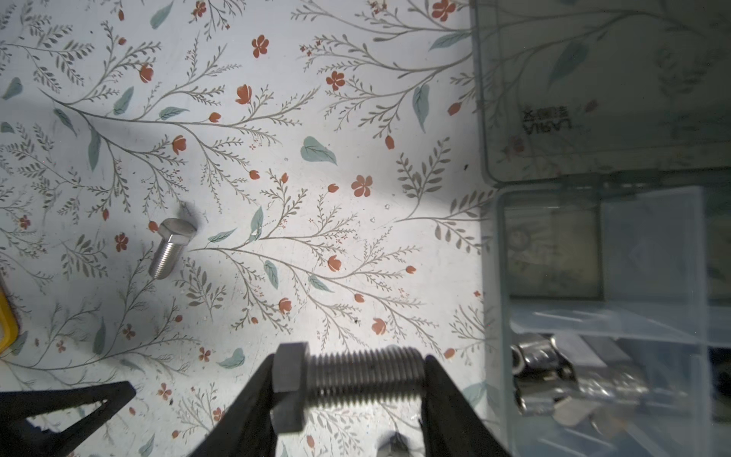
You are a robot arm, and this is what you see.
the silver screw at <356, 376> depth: 81 millimeters
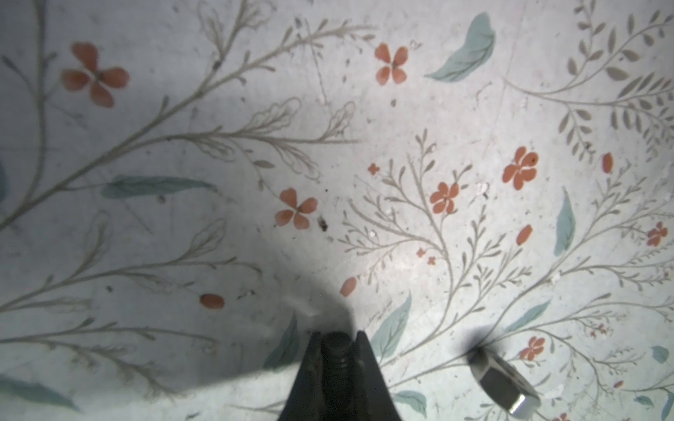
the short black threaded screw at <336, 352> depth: 81 millimeters
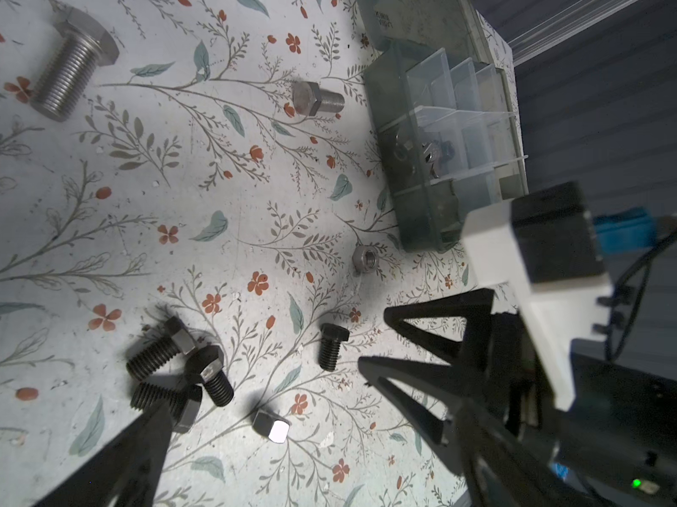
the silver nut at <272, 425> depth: 182 millimeters
